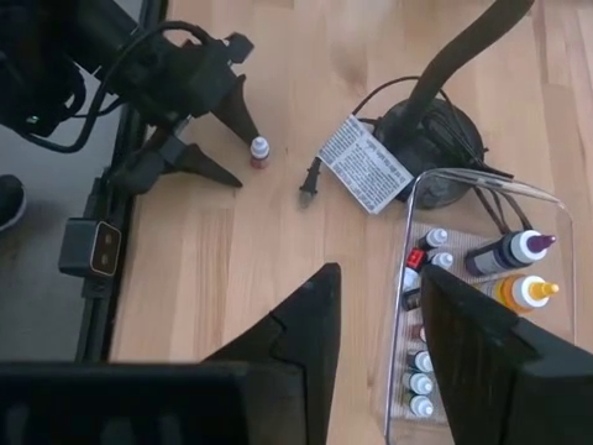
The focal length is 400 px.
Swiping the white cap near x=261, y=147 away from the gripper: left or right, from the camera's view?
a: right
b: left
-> b: left
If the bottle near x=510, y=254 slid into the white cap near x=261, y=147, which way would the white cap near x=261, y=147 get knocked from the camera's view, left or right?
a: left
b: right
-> a: left
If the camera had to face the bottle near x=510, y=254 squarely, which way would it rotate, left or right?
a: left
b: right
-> b: right
